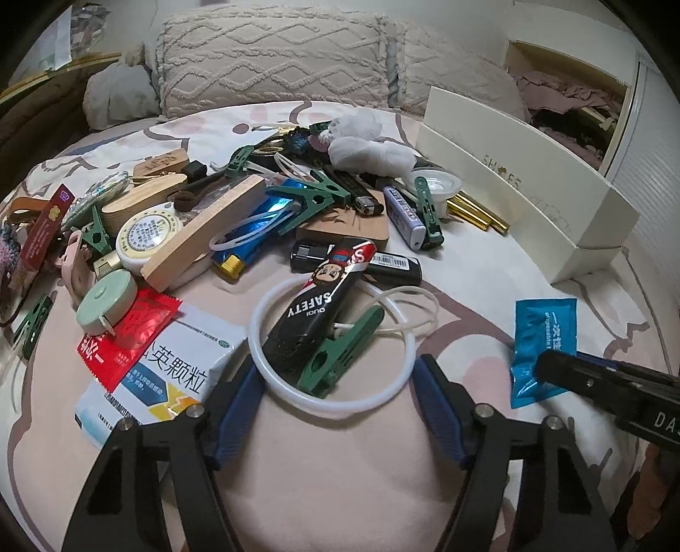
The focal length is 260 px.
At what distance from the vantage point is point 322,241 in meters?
0.163

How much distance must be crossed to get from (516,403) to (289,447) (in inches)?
4.62

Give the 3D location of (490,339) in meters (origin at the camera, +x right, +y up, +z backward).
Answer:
(0.092, -0.029, -0.135)

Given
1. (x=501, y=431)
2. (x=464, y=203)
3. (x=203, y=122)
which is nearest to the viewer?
(x=501, y=431)

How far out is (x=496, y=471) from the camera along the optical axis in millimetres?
46

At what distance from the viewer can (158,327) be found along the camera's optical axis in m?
0.111

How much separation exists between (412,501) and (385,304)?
0.104 m

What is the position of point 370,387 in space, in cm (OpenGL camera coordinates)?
(1.5, -4.3, -11.2)

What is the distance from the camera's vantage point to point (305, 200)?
159 mm

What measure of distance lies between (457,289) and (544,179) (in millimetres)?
160

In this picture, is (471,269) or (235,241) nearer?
(235,241)

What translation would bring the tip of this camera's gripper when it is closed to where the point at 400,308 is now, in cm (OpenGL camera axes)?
(3.6, 2.5, -1.4)

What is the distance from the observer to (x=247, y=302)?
0.455 feet

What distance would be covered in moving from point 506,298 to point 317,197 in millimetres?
152

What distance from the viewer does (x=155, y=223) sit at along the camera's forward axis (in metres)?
0.139

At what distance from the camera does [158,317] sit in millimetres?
115

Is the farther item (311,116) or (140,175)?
(311,116)

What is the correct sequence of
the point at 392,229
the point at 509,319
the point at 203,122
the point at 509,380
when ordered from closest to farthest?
the point at 509,380 < the point at 509,319 < the point at 392,229 < the point at 203,122

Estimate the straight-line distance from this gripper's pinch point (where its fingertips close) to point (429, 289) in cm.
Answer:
7.4

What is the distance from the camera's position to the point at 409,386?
11.3 cm

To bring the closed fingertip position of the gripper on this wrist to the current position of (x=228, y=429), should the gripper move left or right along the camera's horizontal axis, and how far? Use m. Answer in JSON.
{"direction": "left", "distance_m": 0.035}

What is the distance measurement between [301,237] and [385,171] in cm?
9.7

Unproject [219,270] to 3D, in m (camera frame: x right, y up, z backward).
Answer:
(-0.074, 0.013, -0.153)

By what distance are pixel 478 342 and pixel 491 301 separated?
40 mm

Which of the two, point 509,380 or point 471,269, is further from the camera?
point 471,269

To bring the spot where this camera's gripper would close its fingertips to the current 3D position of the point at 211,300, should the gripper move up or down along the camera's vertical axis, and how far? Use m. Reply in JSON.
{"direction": "up", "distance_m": 0.030}

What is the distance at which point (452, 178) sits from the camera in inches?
8.00
